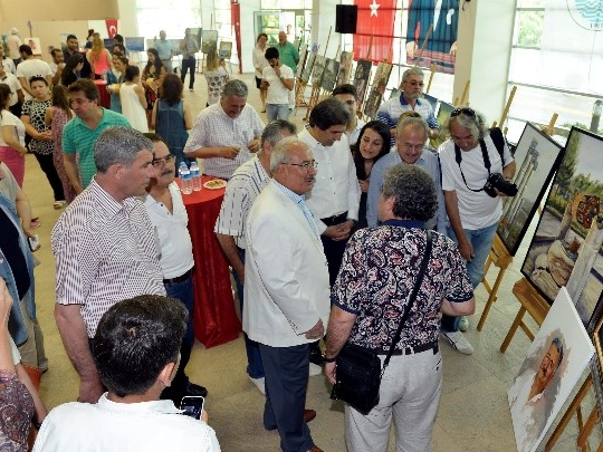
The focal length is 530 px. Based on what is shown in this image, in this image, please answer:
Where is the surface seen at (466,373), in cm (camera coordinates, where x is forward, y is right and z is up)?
(349, 110, -98)

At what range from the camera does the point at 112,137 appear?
2040 millimetres

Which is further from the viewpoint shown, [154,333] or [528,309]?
[528,309]

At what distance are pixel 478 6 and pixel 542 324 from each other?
5982mm

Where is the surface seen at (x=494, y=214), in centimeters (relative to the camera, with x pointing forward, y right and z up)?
(364, 134, 8)

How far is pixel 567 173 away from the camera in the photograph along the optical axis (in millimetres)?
2856

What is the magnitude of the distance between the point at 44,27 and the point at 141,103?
12.4 meters

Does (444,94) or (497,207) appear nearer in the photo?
(497,207)

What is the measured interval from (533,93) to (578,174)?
5469 millimetres

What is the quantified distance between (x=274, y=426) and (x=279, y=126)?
168cm

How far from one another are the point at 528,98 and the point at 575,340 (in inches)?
254

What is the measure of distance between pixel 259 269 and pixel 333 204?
131 centimetres

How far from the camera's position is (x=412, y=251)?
187 cm

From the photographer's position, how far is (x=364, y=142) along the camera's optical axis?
3.71 meters

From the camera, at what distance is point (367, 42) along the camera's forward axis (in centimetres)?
1184

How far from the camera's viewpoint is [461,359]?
363 cm

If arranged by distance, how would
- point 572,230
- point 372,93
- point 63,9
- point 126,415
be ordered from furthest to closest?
1. point 63,9
2. point 372,93
3. point 572,230
4. point 126,415

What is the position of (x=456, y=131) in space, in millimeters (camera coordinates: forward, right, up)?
(3395, 1003, 615)

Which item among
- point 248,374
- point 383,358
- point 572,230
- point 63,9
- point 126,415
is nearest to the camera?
point 126,415

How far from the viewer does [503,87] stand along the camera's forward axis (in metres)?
7.96

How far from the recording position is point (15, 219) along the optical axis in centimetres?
289

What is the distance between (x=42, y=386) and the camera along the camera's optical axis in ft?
11.3

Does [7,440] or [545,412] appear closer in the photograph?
[7,440]
